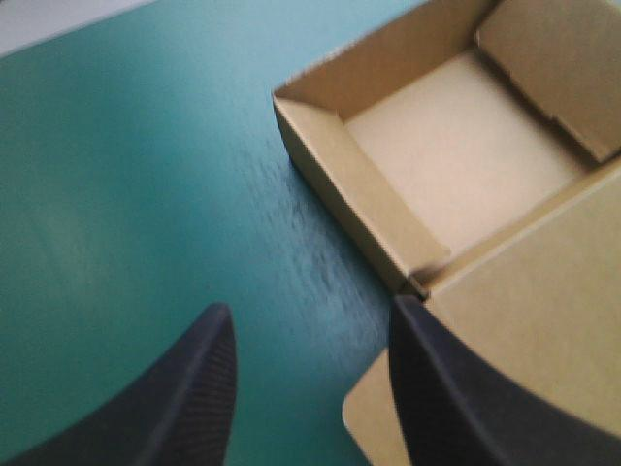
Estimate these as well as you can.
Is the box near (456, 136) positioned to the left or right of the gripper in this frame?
right
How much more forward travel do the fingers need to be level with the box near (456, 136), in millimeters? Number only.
373
